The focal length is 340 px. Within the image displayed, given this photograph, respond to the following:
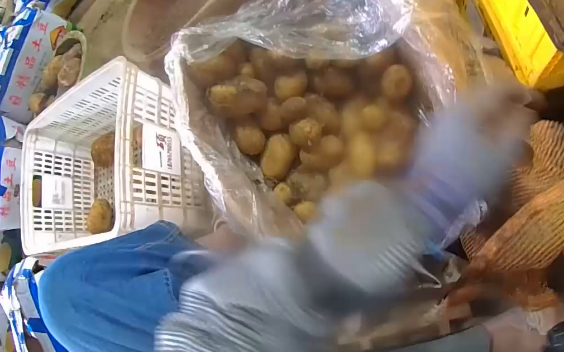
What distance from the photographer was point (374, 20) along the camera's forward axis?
1.668ft

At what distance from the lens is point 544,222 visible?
0.275 metres

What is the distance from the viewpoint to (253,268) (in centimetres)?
24.0

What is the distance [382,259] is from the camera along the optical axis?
8.49 inches

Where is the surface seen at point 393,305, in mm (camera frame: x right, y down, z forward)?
(198, 243, 580)

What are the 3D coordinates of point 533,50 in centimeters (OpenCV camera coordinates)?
(31.2, -17.4, 33.4)

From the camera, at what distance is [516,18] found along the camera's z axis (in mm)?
359

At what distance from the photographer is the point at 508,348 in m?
0.389

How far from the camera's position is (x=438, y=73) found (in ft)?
1.323

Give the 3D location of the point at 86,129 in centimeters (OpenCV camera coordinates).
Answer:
(-61.1, -14.4, 92.6)

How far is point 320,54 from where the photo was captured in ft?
1.830

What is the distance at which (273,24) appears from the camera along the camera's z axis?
0.559 metres
